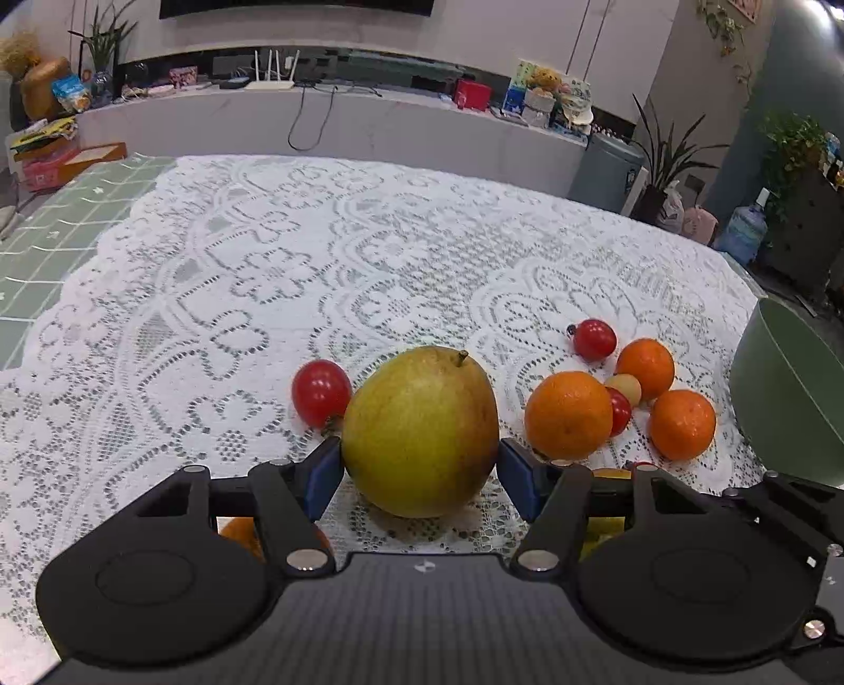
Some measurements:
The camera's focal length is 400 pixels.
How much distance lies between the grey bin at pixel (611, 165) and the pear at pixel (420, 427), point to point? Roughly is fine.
1.66 m
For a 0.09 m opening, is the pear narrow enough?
Yes
